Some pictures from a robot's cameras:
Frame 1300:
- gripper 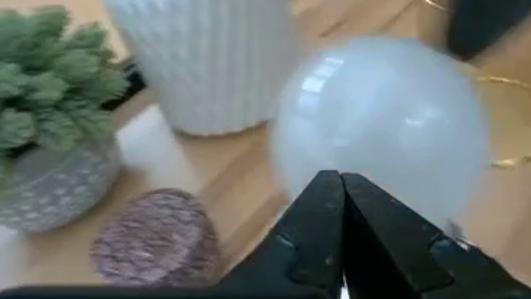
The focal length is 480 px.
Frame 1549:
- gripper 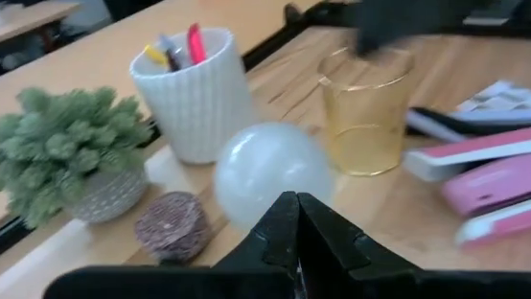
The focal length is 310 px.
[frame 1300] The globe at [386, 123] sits 12 centimetres from the camera.
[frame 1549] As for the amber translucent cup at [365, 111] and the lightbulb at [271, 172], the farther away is the amber translucent cup.
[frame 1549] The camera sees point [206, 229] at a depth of 28 centimetres.
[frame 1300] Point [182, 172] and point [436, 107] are 24 centimetres apart.
